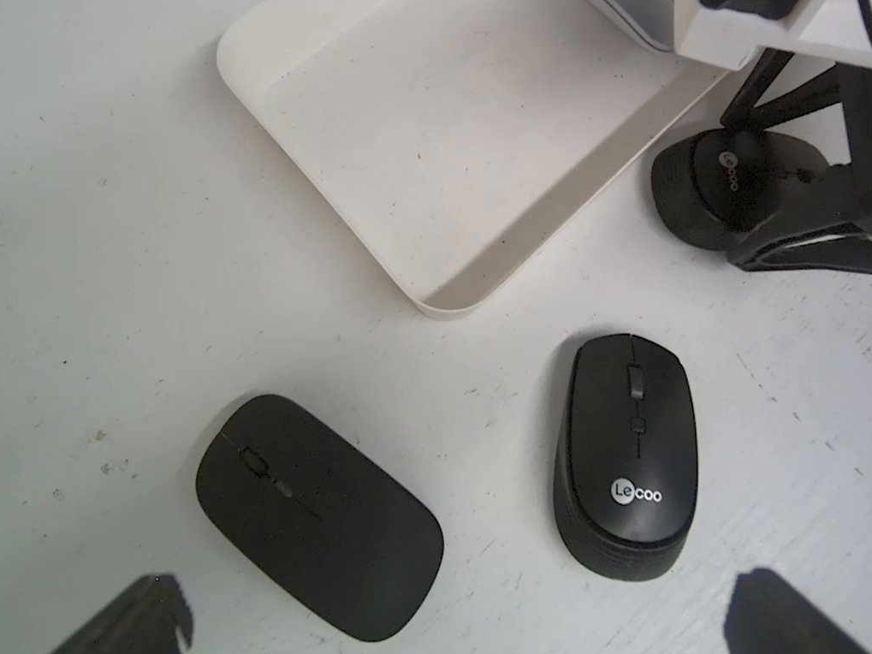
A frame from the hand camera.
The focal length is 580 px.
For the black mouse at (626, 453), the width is 6 cm.
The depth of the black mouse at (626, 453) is 24 cm.
